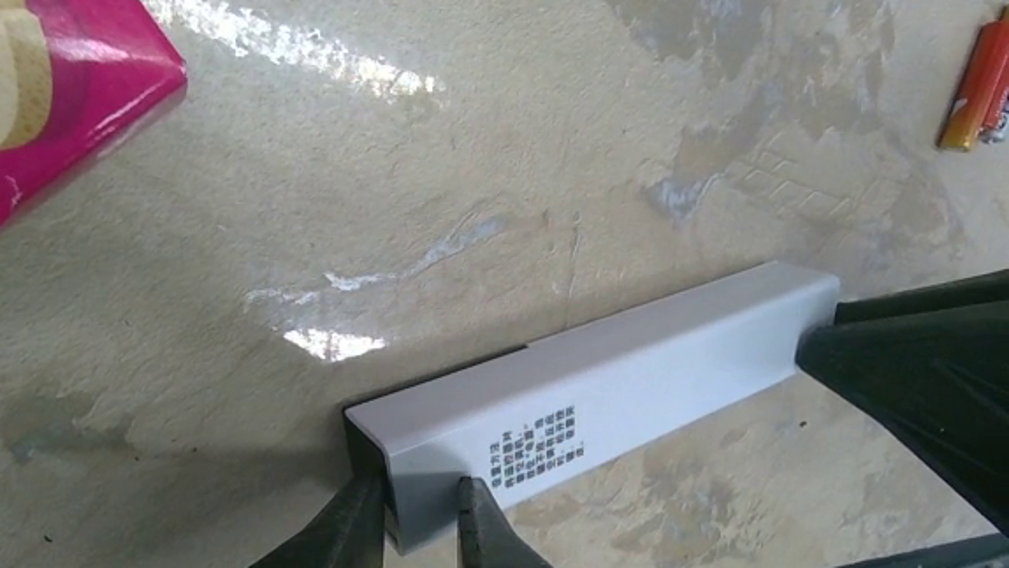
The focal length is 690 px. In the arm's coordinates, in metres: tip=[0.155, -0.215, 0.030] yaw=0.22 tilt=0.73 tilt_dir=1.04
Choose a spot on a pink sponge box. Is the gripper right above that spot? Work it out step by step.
Pink sponge box: at (27, 58)
Where the gripper would land: (419, 493)
Gap right in the image: about -0.061 m
Gap up in the image: about 0.079 m
Image right, in the arm's axes = (cos(yaw), sin(yaw)) = (cos(0.22), sin(0.22)) = (0.976, 0.218)
Image up, in the arm's axes = (-sin(yaw), cos(yaw)) = (-0.218, 0.976)
Move = gap right * image right + gap up * image up = -0.061 * (0.976, 0.218) + 0.079 * (-0.218, 0.976) = (-0.077, 0.064) m
Target = tip + move = (0.155, -0.215) + (-0.077, 0.064) = (0.078, -0.151) m
Distance to move = sqrt((-0.077)^2 + 0.064^2) = 0.100 m
Lined up (within 0.02 m)? 0.100 >= 0.02, so no
